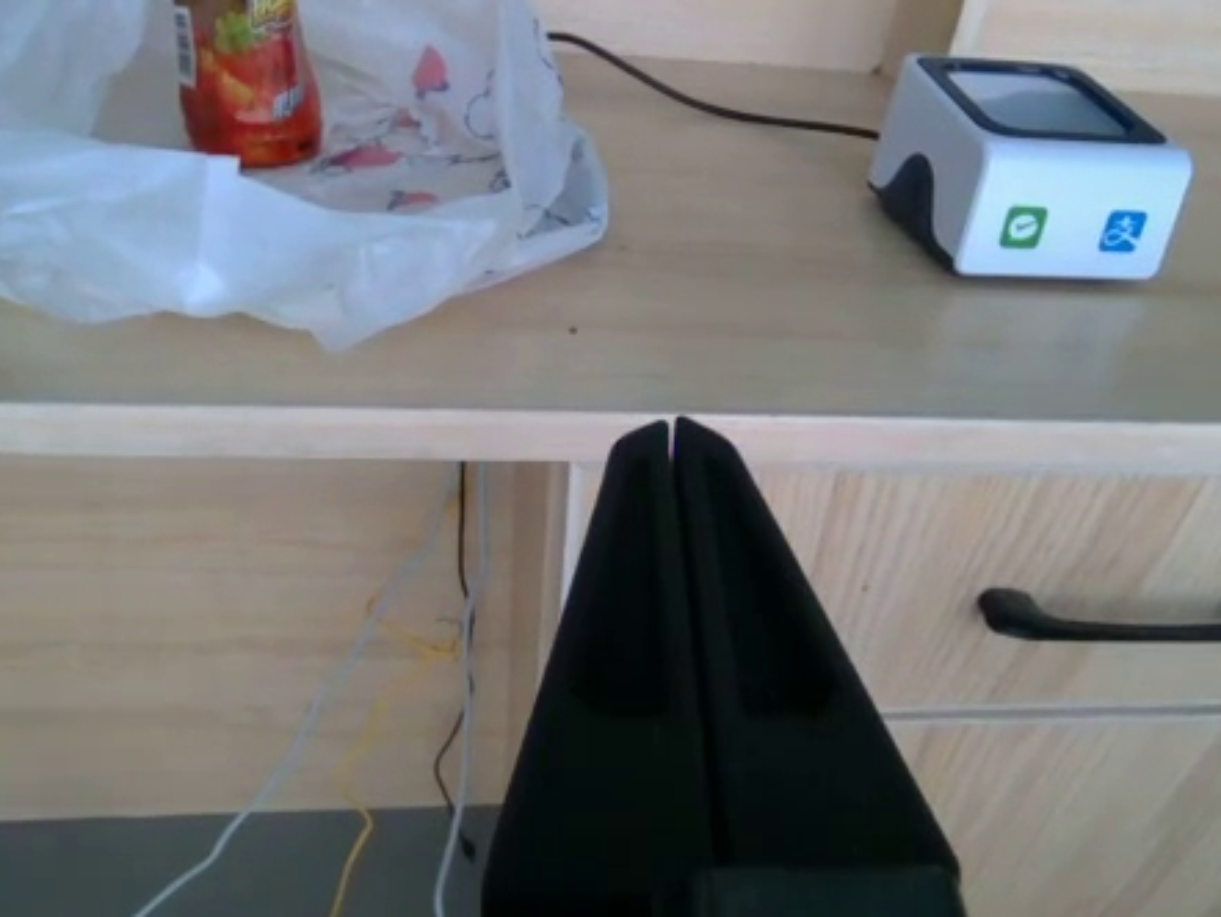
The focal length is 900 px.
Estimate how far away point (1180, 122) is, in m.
0.598
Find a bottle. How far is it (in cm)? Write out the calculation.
Position in the image: (250, 87)
Opposite edges: (178, 73), (307, 64)
Apparent size = sqrt((307 - 178)^2 + (73 - 64)^2) = 129 px
Actual size ≈ 5.8 cm
Depth = focal length * actual size / apparent size = 900 * 5.8 / 129 = 40.5 cm
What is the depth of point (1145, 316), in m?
0.352
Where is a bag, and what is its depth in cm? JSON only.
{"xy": [432, 167], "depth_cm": 43.7}
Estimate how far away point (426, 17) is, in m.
0.468
